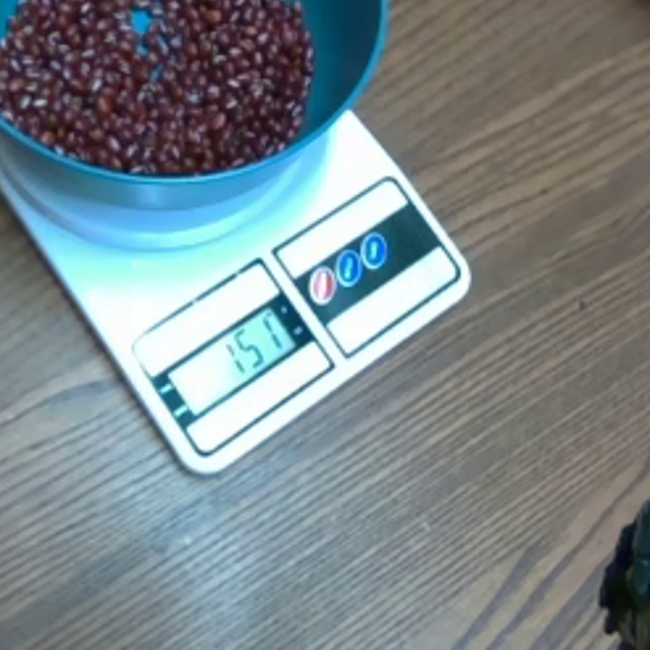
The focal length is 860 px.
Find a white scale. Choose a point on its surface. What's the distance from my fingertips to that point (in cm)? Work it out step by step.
Where the fingertips would meet: pixel (210, 563), depth ≈ 9.5 cm
White scale: pixel (248, 296), depth ≈ 35.6 cm
Ahead = object depth - fingertip depth = 35.6 - 9.5 = 26.1 cm
Right of the fingertips ≈ 1.3 cm
Down from the fingertips ≈ -1.9 cm
Distance = √(ahead² + right² + down²) = √(26.1² + 1.3² + (-1.9)²) = 26.2 cm
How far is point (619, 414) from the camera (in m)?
0.38
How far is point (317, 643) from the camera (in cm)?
33.0
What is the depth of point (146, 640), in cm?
32.4
